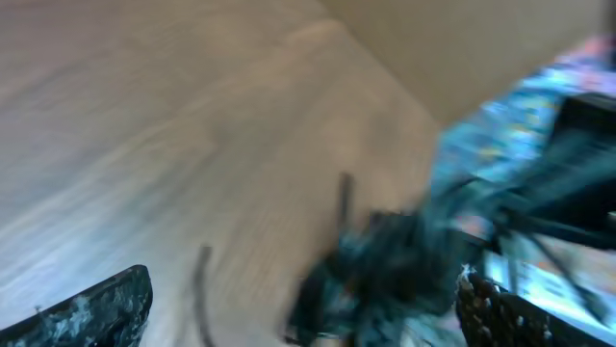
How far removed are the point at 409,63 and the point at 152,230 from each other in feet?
2.307

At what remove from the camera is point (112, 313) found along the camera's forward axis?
0.075 meters

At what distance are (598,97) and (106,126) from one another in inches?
17.56

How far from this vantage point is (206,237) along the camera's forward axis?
369 millimetres

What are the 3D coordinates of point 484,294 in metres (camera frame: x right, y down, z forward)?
(0.046, 0.032, 0.082)

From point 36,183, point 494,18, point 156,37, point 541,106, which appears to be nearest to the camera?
point 36,183

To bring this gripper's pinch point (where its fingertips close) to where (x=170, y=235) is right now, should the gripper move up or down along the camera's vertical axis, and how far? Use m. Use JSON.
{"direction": "down", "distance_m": 0.035}

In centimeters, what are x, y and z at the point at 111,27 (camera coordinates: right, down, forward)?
(-27.3, -20.2, 42.8)

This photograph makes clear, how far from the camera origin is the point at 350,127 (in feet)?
2.026

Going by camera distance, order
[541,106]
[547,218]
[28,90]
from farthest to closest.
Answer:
1. [541,106]
2. [28,90]
3. [547,218]

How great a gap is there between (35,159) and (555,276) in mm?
565

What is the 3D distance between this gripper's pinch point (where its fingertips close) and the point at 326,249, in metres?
0.367

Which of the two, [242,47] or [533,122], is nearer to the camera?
[242,47]

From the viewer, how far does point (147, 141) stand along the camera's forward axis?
0.383 m

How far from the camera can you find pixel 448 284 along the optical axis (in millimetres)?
307

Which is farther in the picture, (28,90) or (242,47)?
(242,47)

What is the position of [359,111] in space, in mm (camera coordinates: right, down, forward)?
(106, -132, 661)

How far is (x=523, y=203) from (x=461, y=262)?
165 mm

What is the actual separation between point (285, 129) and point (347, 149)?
0.131 metres

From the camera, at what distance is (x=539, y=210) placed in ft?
0.528

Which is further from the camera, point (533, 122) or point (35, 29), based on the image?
point (533, 122)

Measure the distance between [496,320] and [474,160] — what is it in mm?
911

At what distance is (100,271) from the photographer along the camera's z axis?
29.9 centimetres

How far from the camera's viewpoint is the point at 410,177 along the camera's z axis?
0.648 meters

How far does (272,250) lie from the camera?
0.408 meters

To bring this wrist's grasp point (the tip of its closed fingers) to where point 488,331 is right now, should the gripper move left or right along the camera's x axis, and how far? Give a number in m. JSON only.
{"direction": "right", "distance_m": 0.048}

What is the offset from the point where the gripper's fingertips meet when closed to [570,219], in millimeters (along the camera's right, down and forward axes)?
(136, -10, 65)
